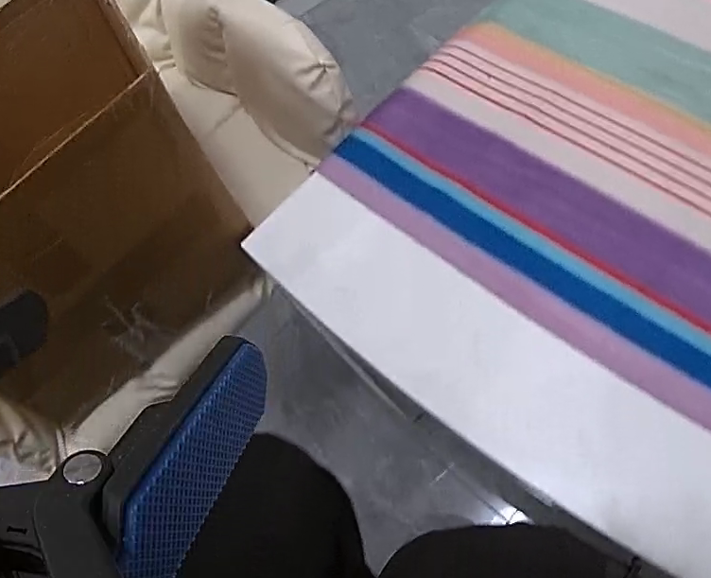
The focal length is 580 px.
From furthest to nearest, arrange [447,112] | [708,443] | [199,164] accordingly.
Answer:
1. [447,112]
2. [199,164]
3. [708,443]

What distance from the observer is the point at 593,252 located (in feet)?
1.223

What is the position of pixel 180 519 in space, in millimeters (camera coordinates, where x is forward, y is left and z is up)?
(87, 30, -38)

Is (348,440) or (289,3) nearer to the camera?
(348,440)

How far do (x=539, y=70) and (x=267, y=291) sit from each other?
0.317m

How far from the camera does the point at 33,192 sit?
324mm

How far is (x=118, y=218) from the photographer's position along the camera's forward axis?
381mm

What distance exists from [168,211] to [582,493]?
1.079 ft

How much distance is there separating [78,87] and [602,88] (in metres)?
0.550

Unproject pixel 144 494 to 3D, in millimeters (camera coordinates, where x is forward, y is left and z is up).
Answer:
(78, 32, -31)

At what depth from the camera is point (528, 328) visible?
36.6 cm

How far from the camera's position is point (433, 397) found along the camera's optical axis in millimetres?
366

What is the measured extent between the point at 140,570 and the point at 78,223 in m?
0.333

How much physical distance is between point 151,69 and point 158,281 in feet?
0.574

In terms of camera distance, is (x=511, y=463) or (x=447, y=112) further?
(x=447, y=112)

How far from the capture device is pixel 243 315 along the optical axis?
1.759ft

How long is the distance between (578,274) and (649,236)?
2.34 inches

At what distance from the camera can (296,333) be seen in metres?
0.950

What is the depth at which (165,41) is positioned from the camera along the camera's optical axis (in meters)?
0.664

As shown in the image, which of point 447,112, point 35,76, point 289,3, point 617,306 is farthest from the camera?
point 289,3

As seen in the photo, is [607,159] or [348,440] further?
[348,440]

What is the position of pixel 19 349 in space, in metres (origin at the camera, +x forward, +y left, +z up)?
(0.158, 0.105, -0.023)

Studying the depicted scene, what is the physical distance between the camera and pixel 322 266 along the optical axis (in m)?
0.435
